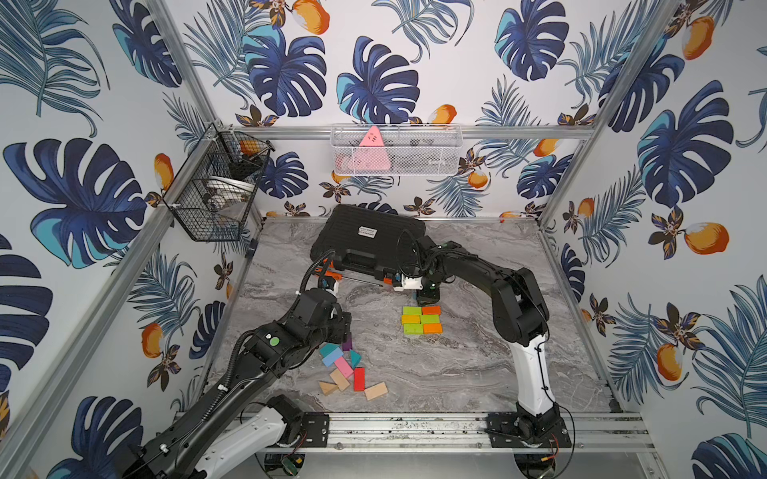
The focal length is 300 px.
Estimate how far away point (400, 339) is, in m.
0.92
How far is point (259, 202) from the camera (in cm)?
122.9
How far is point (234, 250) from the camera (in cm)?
110.2
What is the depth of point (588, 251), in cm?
100.0
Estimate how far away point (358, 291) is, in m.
1.03
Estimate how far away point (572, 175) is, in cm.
105.9
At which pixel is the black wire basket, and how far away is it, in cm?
(213, 197), 84.7 cm
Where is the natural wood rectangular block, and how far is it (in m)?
(372, 392), 0.815 m
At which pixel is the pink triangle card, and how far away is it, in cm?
(371, 150), 94.0 cm
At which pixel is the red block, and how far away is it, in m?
(359, 372), 0.848 m
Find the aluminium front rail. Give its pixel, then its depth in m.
(349, 432), 0.771 m
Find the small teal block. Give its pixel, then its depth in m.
(355, 359), 0.861 m
